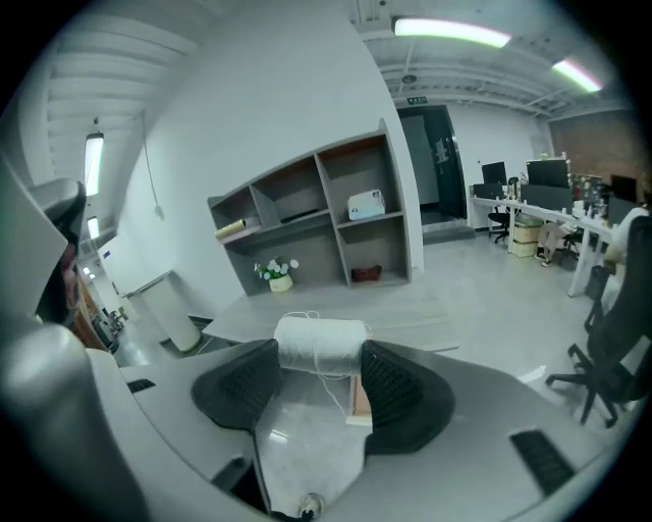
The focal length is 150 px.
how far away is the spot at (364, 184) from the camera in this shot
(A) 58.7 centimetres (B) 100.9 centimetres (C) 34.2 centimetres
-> (A)
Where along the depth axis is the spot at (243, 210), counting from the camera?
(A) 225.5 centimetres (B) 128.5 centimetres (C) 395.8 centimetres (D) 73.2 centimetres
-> (D)
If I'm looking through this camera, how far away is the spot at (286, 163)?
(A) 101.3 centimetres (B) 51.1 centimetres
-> (B)
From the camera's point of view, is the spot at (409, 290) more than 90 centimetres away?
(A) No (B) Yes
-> (A)
